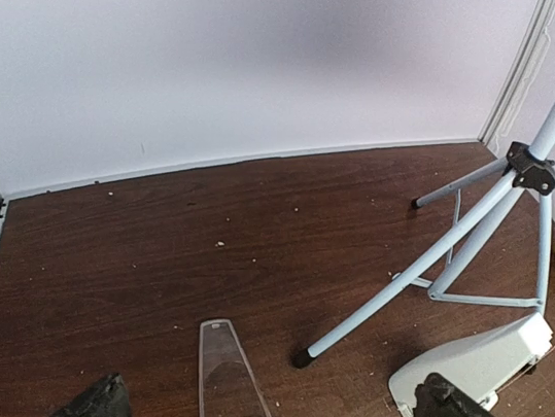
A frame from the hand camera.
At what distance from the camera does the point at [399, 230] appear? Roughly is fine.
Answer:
55 cm
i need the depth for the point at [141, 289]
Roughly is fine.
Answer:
42 cm
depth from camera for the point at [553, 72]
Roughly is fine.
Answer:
63 cm
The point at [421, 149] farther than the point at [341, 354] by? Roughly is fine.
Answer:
35 cm
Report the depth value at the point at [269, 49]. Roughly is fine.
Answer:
52 cm
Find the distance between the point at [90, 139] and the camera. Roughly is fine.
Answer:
52 cm
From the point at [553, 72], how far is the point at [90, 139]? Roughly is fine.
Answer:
102 cm
